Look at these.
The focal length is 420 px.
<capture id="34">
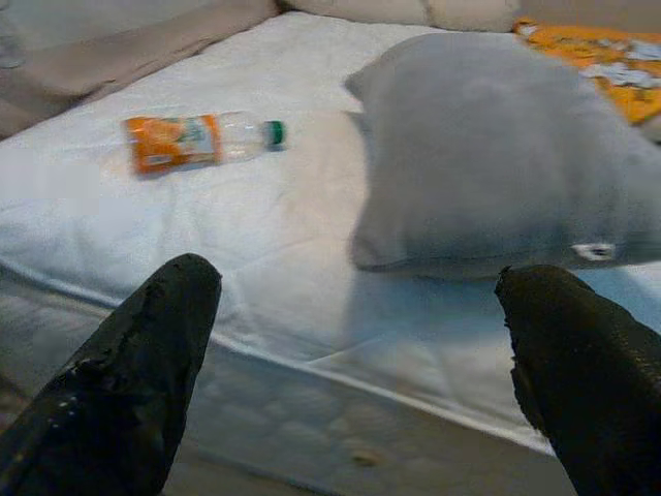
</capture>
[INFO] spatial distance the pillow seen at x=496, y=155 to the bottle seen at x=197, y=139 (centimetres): 31.6
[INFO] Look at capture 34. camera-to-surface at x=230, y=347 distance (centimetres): 37.9
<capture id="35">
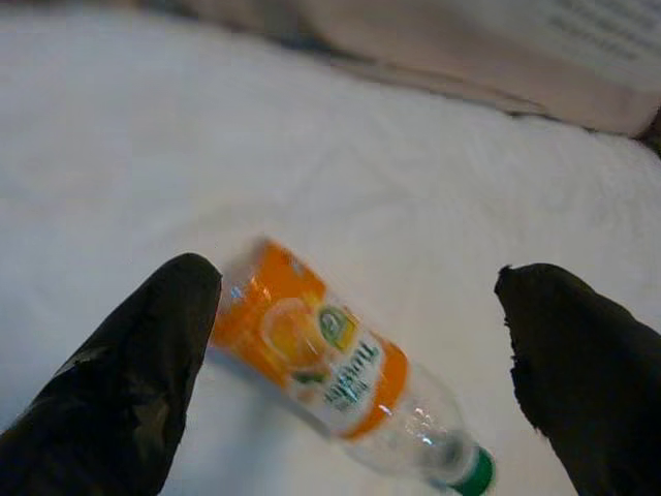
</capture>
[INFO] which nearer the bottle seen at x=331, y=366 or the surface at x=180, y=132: bottle seen at x=331, y=366
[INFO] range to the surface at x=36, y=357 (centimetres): 18.7
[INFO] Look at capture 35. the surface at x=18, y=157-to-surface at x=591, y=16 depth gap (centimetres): 28.0
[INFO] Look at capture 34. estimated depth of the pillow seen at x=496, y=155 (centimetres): 28.4
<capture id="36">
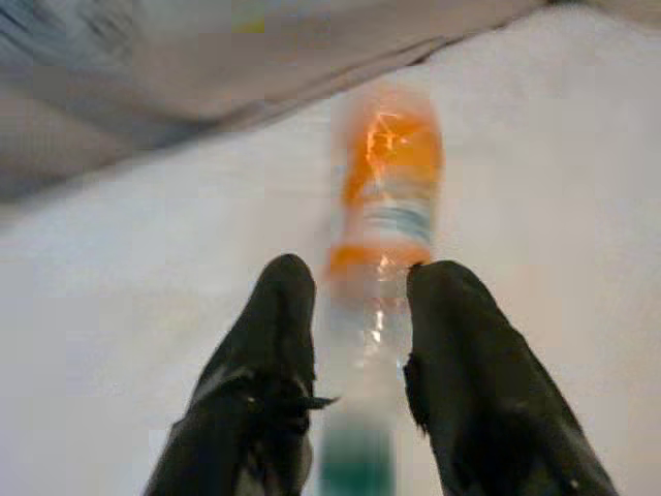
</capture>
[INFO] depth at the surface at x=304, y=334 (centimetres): 8.1
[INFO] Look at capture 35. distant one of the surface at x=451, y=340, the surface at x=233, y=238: surface at x=451, y=340
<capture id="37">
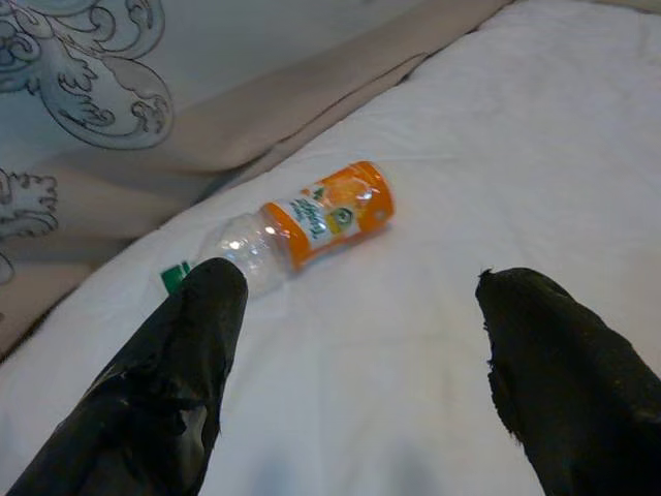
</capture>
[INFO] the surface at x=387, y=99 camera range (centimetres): 51.6
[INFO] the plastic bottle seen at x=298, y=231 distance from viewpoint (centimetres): 30.2
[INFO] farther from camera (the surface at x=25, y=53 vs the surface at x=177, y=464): surface at x=25, y=53
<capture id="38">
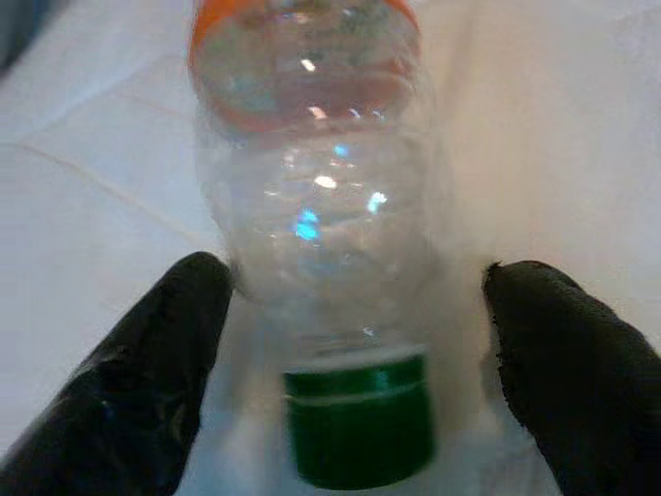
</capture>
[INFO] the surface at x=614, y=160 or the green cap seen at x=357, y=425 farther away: surface at x=614, y=160
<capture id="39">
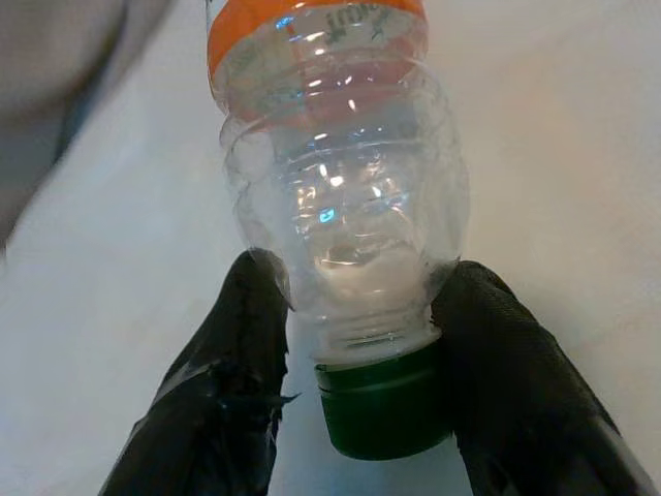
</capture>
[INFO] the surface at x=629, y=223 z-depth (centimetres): 9.9
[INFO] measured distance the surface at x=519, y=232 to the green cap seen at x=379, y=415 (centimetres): 5.4
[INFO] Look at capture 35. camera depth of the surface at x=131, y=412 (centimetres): 6.1
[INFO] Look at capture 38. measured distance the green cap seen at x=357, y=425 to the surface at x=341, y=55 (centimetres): 7.5
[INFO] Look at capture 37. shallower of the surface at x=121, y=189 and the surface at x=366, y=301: surface at x=366, y=301
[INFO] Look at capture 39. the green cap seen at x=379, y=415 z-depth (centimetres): 7.6
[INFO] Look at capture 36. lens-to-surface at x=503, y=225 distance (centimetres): 30.2
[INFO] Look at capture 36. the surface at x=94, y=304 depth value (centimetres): 22.3
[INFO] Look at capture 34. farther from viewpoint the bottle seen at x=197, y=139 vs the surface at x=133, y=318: bottle seen at x=197, y=139
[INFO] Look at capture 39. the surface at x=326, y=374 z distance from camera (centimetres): 8.1
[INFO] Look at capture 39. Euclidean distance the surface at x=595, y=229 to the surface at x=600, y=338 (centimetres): 2.7
